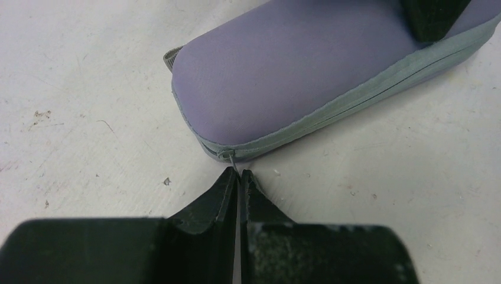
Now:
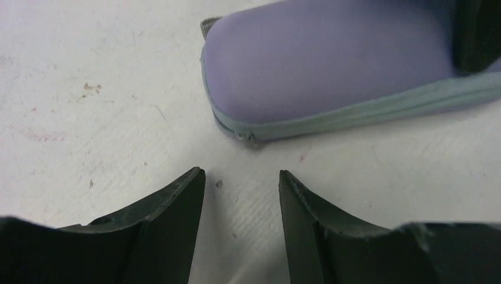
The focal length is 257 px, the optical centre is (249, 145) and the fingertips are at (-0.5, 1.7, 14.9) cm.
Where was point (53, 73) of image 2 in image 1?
[4, 107]
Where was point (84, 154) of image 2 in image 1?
[38, 177]
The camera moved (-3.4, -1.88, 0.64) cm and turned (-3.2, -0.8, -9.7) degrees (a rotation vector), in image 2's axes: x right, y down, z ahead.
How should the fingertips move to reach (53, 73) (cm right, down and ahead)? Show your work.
Match in image 1: (4, 107)
Lens distortion: small
With the camera's turn undone = (4, 107) rotated by (3.2, 0.8, 9.7) degrees = (18, 52)
Parallax in x = 18 - 53 = -35 px
Pixels from centre = 18 - 249 = -231 px
Depth = (focal length * move right - pixels from centre * move ahead) / parallax = (257 * (-3.4) - (-231) * 0.64) / (-35) = (-873.8 - (-147.84)) / (-35) = -725.96 / (-35) = 20.7 cm
Right of the camera ≈ -16.0 cm
Down from the camera ≈ -5.9 cm
From the fingertips = (right, down, depth) - fingertips = (-16.0, -5.9, 20.7) - (-0.5, 1.7, 14.9) = (-15.5, -7.6, 5.8) cm
Between the fingers? no
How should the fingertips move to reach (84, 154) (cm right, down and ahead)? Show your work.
Match in image 1: (38, 177)
Lens distortion: small
With the camera's turn undone = (38, 177) rotated by (3.2, 0.8, 9.7) degrees = (43, 127)
Parallax in x = 43 - 84 = -41 px
Pixels from centre = 43 - 249 = -206 px
Depth = (focal length * move right - pixels from centre * move ahead) / parallax = (257 * (-3.4) - (-206) * 0.64) / (-41) = (-873.8 - (-131.84)) / (-41) = -741.96 / (-41) = 18.1 cm
Right of the camera = (x - centre x) * depth / focal length = (84 - 249) * 18.1 / 257 = -11.6 cm
Down from the camera = (y - centre y) * depth / focal length = (154 - 145) * 18.1 / 257 = 0.6 cm
From the fingertips = (right, down, depth) - fingertips = (-11.6, 0.6, 18.1) - (-0.5, 1.7, 14.9) = (-11.1, -1.1, 3.2) cm
Between the fingers? no
